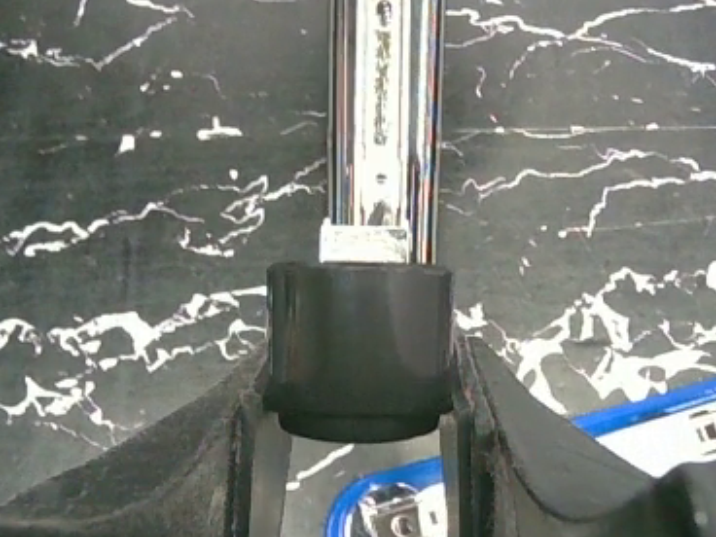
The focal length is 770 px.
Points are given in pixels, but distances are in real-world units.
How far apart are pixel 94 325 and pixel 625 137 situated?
0.675 feet

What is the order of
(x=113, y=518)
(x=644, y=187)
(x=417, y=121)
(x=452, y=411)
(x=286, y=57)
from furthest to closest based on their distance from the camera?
(x=286, y=57) → (x=644, y=187) → (x=417, y=121) → (x=452, y=411) → (x=113, y=518)

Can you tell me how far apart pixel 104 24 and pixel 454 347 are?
24.5cm

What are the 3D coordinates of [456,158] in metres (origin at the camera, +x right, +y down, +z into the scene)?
(0.037, -0.041, 0.286)

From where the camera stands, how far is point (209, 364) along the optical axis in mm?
263

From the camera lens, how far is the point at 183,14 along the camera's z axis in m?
0.314

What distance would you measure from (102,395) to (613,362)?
0.173m

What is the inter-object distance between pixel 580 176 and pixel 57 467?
0.207 metres

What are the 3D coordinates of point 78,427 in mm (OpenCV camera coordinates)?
(-91, 52, 258)

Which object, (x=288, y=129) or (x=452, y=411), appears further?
(x=288, y=129)

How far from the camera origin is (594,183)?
28.0 cm

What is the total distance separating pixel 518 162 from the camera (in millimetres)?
284

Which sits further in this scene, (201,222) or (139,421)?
(201,222)

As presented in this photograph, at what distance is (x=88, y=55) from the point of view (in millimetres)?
309

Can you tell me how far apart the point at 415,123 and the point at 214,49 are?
14.7 cm

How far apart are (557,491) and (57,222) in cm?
25.1

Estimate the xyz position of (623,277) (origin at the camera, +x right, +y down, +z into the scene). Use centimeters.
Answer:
(9.5, 0.3, 26.7)

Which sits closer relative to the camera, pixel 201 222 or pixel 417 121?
pixel 417 121

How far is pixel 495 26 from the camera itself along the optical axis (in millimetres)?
306

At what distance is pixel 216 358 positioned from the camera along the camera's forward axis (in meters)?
0.264

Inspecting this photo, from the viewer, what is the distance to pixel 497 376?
116 millimetres

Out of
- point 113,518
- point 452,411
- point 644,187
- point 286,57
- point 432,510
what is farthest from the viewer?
point 286,57

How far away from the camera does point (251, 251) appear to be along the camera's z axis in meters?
0.277
